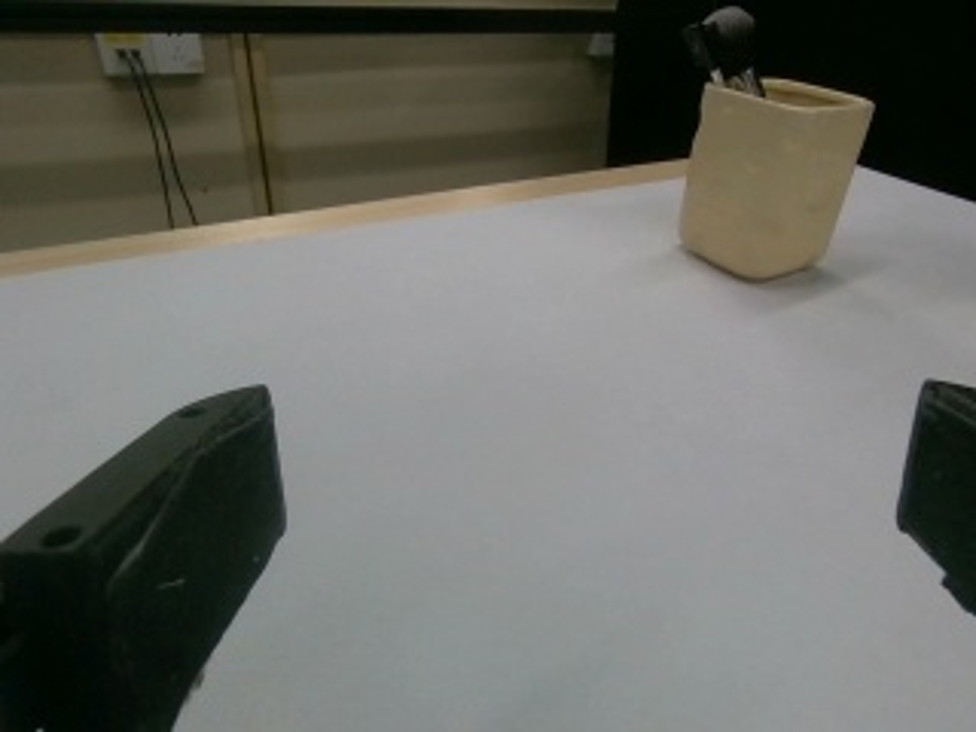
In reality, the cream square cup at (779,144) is 9cm wide.
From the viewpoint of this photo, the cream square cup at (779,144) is 37cm away.
